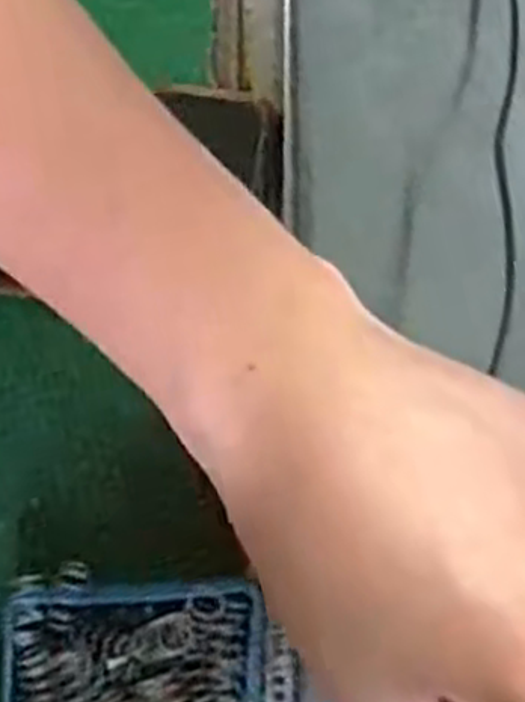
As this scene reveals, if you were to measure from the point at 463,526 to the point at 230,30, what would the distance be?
0.714 ft

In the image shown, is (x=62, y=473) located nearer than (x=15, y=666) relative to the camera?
No

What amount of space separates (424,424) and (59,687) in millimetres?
141

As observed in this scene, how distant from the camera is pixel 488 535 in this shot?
0.720 feet

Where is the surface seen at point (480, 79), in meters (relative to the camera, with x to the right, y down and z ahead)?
(0.073, -0.091, 0.333)

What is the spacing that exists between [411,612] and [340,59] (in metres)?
0.190

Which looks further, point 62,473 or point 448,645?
point 62,473

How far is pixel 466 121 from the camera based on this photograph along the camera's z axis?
0.332 meters

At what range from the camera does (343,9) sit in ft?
1.109

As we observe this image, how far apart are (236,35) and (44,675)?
0.212 m

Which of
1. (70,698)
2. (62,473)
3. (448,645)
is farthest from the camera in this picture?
(62,473)

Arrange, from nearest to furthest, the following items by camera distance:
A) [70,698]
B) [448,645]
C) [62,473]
[448,645], [70,698], [62,473]

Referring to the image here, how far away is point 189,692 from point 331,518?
10.9 cm

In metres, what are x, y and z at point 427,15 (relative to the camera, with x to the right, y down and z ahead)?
(0.056, -0.114, 0.338)

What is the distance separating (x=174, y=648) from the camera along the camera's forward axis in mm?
310

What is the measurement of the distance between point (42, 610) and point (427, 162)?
6.88 inches

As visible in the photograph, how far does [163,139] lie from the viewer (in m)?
0.250

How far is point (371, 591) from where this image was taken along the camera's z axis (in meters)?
0.222

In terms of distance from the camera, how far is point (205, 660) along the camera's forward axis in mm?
308

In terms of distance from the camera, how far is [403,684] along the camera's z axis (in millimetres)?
231

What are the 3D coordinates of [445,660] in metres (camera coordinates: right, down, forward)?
(0.038, 0.063, 0.222)

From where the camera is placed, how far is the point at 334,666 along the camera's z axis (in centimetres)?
23.8
